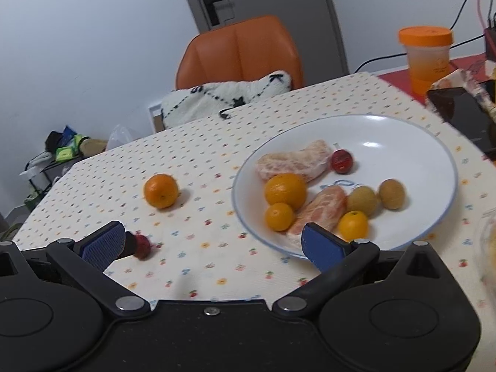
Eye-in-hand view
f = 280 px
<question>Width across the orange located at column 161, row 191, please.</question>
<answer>0.043 metres</answer>
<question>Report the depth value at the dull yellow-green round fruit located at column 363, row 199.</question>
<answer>0.199 metres</answer>
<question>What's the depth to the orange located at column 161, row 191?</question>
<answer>0.321 metres</answer>
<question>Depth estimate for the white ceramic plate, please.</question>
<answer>0.252 metres</answer>
